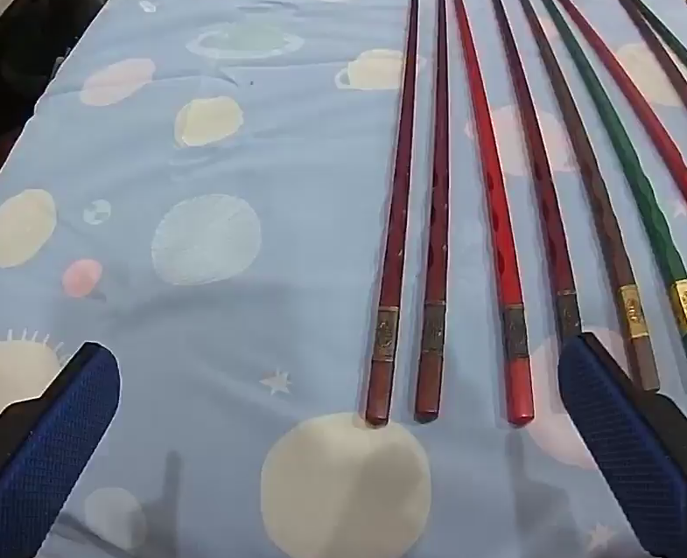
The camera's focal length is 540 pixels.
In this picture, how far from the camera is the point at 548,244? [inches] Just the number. 7.4
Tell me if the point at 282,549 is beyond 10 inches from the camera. no
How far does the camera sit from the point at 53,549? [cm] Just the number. 15.5
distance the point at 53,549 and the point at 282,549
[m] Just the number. 0.084
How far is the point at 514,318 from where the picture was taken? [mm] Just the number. 175
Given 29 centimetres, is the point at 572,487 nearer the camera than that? yes
